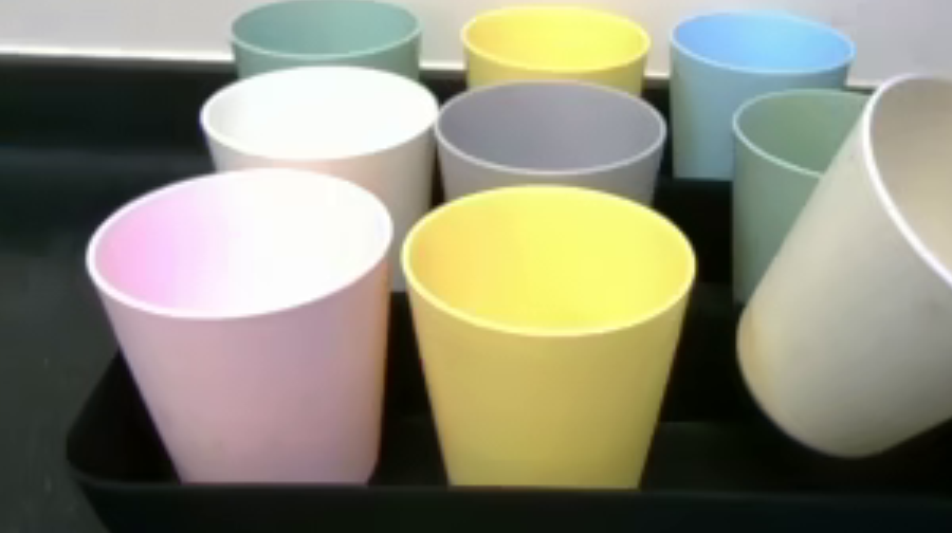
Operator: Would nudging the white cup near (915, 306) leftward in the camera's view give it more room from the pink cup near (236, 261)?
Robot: No
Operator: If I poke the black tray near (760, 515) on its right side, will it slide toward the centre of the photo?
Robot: Yes
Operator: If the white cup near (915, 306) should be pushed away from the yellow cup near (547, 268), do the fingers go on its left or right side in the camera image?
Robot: Left
